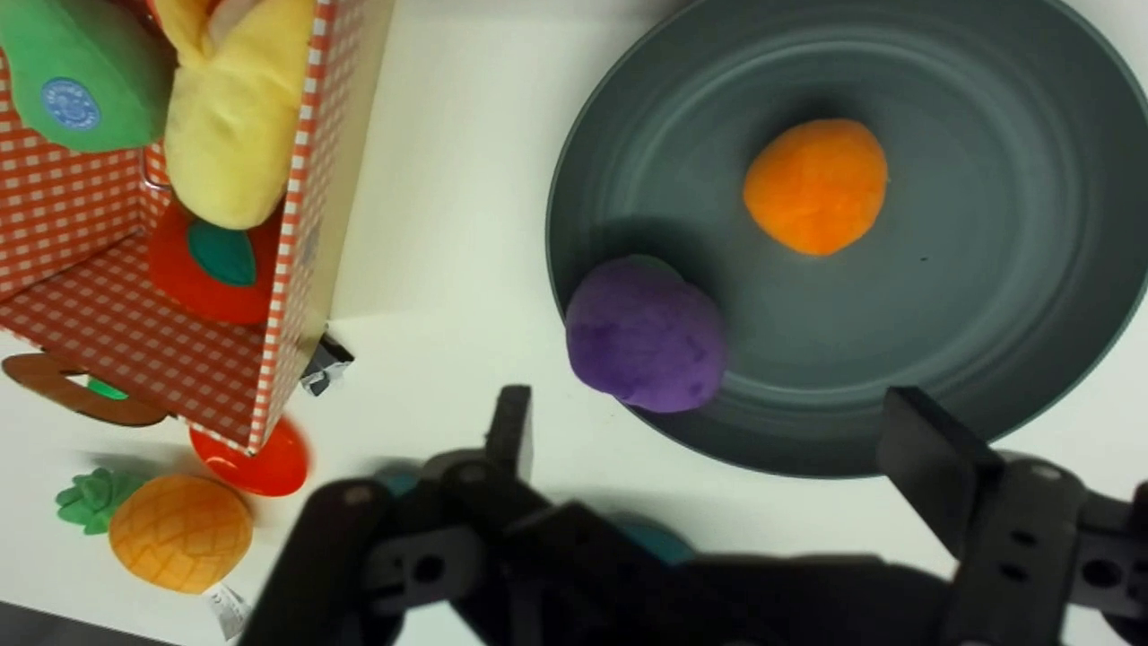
How wide must the gripper open to fit around the purple plush toy near x=643, y=319? (in inches) Just the number. -> 3
